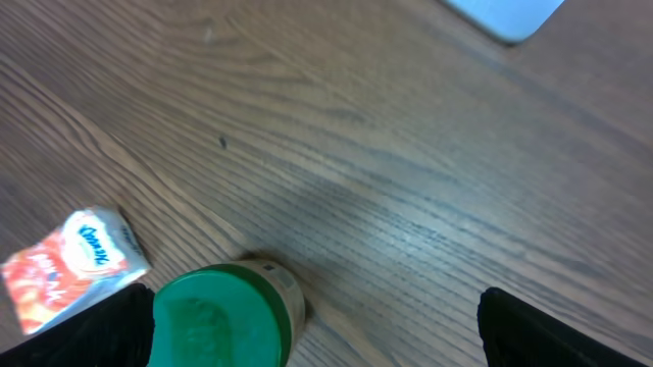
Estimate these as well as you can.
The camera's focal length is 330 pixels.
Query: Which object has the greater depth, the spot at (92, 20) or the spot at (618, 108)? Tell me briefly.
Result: The spot at (92, 20), it's more distant.
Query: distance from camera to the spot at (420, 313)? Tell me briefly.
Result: Its depth is about 21.4 cm.
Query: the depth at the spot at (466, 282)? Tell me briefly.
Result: Looks like 21.6 cm.
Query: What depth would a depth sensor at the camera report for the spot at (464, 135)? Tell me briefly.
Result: It's roughly 23.3 cm from the lens.
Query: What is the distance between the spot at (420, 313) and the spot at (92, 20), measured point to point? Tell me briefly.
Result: I'd say 33.8 cm.
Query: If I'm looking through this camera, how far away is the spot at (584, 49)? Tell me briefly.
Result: Roughly 23.8 cm.
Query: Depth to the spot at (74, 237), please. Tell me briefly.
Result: About 20.5 cm from the camera.
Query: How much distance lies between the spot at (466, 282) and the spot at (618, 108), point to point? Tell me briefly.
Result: 16.3 cm
